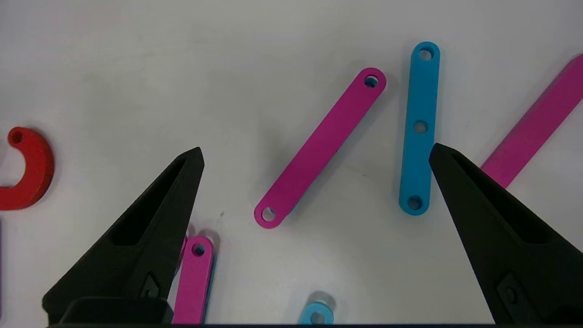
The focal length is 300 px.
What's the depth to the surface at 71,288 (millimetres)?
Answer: About 67 millimetres.
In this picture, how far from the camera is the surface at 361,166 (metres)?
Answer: About 0.205 metres.
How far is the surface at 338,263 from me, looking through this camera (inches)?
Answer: About 7.9 inches.
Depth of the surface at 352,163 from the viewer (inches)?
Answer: About 8.1 inches.
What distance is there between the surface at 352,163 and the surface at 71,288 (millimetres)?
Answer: About 169 millimetres.
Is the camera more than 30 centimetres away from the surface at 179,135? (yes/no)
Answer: No.
